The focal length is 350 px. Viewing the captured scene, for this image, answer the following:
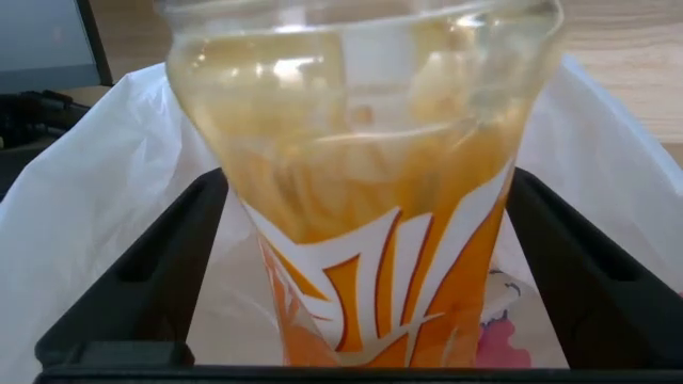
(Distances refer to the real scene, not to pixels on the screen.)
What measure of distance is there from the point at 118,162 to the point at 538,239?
13.3 centimetres

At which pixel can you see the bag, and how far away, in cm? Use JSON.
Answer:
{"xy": [95, 159], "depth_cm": 11.2}

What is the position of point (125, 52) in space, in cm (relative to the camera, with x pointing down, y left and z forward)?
(-13.6, 21.1, 34.2)

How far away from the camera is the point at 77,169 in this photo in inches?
4.23

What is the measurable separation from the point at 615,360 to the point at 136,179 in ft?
0.468

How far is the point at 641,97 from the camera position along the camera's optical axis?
297 mm

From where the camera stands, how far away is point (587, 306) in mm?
77

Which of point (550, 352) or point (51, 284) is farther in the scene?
point (550, 352)

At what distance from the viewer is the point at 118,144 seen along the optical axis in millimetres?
117

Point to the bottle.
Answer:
(374, 213)

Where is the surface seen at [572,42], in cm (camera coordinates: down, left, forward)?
(-12.3, -19.1, 28.6)

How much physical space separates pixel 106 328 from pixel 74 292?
0.056 m

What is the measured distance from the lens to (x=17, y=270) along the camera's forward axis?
90mm

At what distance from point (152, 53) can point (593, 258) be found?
38.9cm

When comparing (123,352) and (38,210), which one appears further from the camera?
(38,210)

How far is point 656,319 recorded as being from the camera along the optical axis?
6.6 centimetres

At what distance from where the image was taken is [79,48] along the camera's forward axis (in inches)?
9.49

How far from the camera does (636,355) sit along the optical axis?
0.064m

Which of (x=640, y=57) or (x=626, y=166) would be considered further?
(x=640, y=57)
